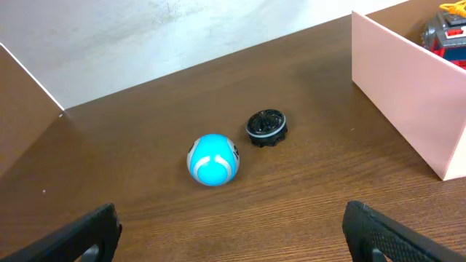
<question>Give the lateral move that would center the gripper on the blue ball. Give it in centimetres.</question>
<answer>Left: 2.1 cm</answer>
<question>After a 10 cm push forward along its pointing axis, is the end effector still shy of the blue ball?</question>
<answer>Yes</answer>
